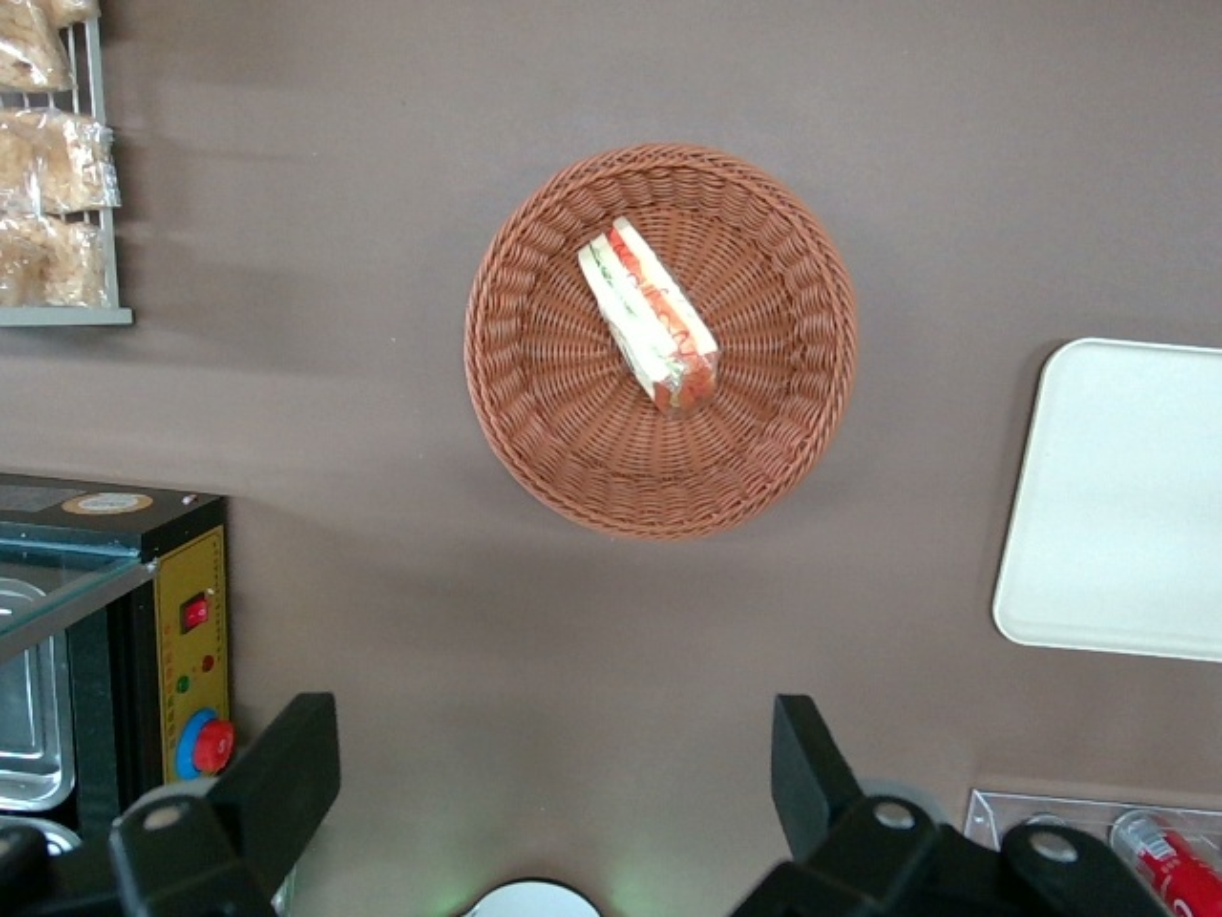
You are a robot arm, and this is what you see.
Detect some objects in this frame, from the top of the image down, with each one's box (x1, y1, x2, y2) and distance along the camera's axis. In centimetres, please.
- gray wire rack: [0, 19, 134, 327], 56.6 cm
- packaged bread: [0, 109, 120, 214], 55.7 cm
- brown wicker basket: [464, 143, 855, 539], 60.5 cm
- packaged bread: [0, 216, 111, 308], 56.9 cm
- packaged bread: [579, 218, 718, 415], 49.5 cm
- white tray: [993, 338, 1222, 661], 62.7 cm
- black yellow toaster oven: [0, 474, 235, 839], 53.3 cm
- red soda can: [1109, 810, 1222, 917], 61.4 cm

